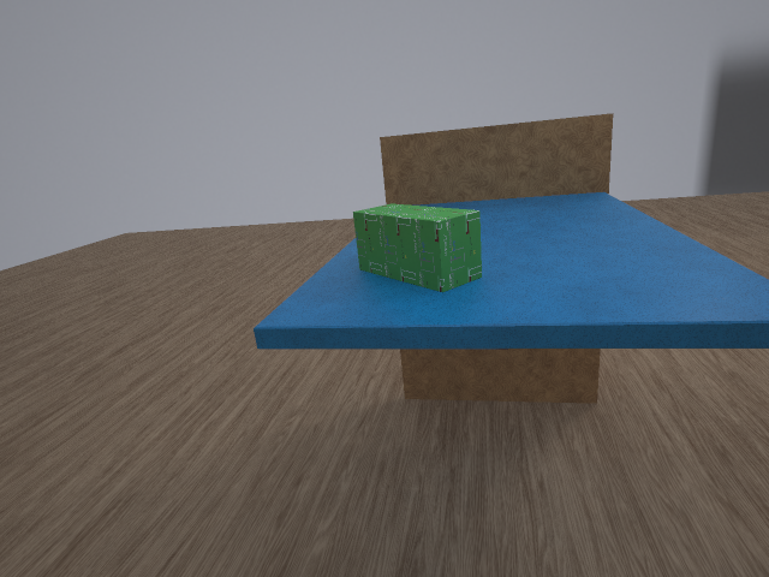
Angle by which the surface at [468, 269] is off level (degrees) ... 90°
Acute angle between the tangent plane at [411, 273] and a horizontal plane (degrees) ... 90°
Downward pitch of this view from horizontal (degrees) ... 18°
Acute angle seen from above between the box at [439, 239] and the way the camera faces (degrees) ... 37°
